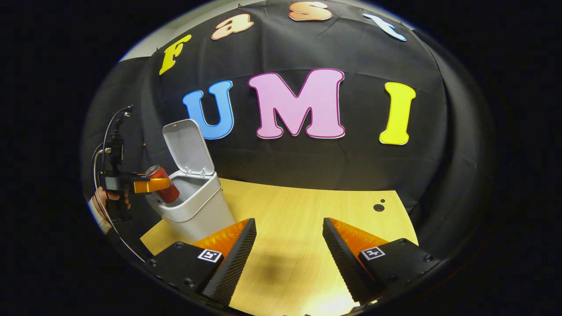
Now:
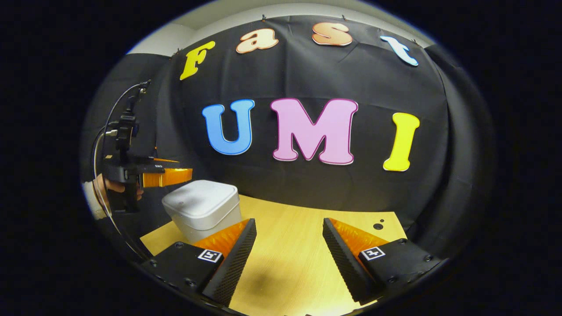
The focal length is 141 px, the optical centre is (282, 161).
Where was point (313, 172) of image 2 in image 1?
[302, 148]
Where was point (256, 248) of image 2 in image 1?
hidden
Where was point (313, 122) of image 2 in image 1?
[296, 94]
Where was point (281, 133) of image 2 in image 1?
[263, 110]
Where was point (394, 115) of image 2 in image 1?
[386, 84]
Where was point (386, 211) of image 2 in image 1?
[387, 189]
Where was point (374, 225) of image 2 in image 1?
[374, 206]
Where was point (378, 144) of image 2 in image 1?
[371, 115]
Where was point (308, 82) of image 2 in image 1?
[286, 55]
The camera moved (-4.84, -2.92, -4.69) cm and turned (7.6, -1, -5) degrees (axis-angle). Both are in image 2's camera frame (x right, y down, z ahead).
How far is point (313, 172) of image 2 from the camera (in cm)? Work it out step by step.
In image 1: (302, 148)
Lens distortion: small
Without the rotation = (302, 148) rotated by (-7.6, 1, 5) degrees = (305, 169)
Shift in x = 305 − 313 = -8 px, too small to triangulate
Estimated depth ≈ 68.1 cm
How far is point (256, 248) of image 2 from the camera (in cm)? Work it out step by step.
In image 1: hidden, so can't triangulate
Estimated depth ≈ 49.5 cm
